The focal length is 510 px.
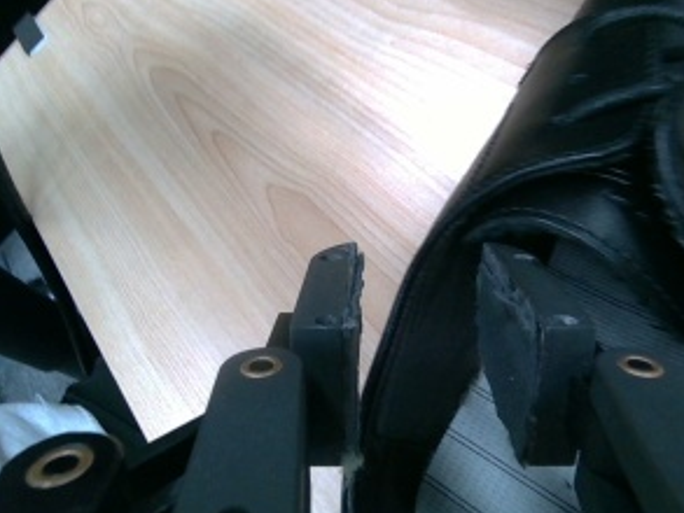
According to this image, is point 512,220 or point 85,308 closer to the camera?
point 512,220

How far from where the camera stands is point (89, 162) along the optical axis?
13.43 inches

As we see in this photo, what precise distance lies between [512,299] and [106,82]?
0.361 meters

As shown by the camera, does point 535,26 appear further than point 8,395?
No

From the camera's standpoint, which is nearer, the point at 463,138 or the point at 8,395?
the point at 463,138

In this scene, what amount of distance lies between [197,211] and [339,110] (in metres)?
0.095

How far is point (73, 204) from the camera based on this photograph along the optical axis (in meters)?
0.334

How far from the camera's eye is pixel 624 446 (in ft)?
0.194

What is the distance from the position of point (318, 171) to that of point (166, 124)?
0.398ft

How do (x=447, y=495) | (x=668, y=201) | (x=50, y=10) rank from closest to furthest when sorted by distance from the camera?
(x=668, y=201) → (x=447, y=495) → (x=50, y=10)

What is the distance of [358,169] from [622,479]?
197 mm

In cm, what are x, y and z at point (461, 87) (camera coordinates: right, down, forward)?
(5.6, -7.9, 23.3)

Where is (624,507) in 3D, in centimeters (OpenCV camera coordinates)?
(3.6, 3.2, 6.1)

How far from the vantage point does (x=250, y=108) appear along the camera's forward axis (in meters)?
0.291

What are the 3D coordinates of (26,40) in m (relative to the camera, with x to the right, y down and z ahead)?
(-0.255, -0.176, 0.430)

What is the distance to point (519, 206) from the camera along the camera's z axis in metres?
0.092

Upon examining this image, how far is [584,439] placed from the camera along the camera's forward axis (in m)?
0.072

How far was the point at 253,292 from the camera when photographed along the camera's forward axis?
24.8 centimetres

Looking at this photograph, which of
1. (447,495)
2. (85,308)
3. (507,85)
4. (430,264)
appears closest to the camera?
(430,264)

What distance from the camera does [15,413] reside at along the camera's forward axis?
320 mm

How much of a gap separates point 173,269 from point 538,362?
23.4 cm

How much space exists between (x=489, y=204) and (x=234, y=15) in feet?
0.939

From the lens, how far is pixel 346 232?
235mm
